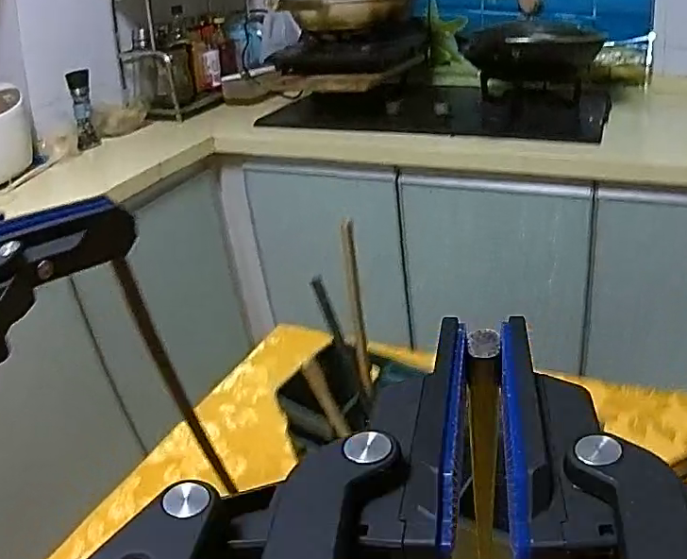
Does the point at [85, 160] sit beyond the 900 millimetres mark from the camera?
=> Yes
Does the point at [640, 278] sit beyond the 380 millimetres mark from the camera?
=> Yes
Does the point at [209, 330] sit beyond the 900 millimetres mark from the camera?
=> Yes
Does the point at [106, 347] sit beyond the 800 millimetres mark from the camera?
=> Yes
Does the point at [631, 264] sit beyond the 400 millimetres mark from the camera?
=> Yes
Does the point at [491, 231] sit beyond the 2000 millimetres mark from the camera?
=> No
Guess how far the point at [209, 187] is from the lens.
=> 1275 millimetres
